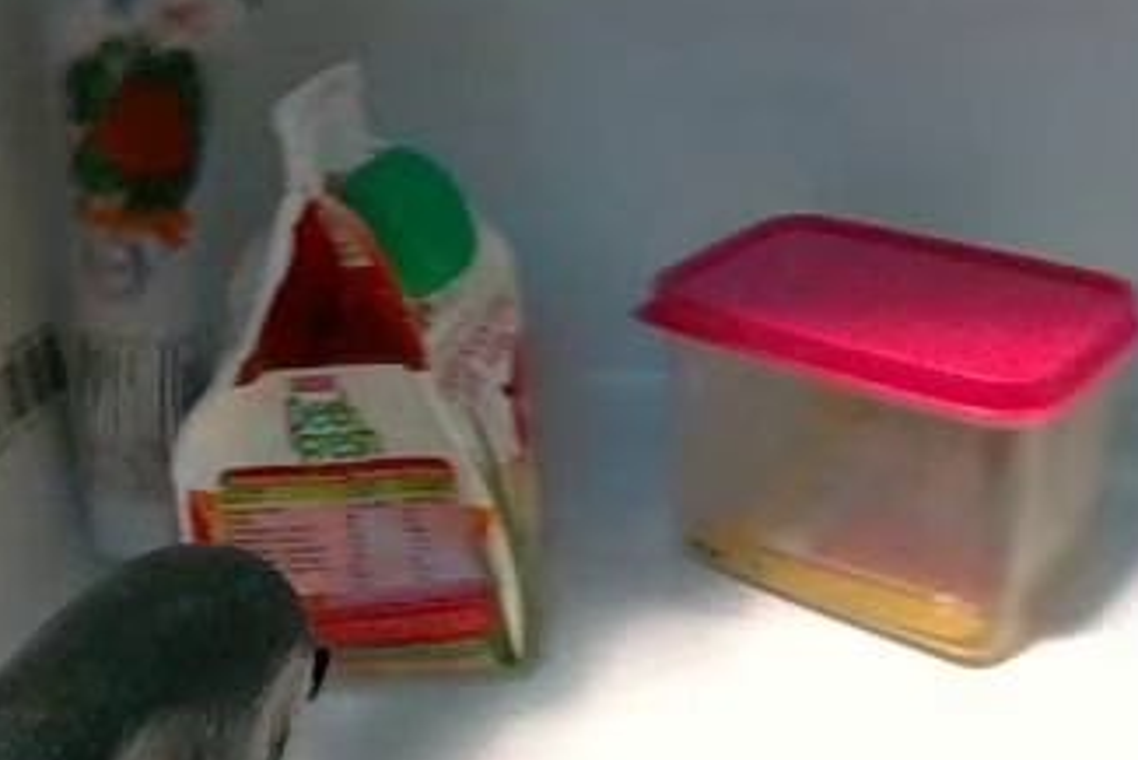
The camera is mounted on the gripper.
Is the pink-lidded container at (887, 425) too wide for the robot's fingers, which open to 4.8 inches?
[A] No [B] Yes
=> A
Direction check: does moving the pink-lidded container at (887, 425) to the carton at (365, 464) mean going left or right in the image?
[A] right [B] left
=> B
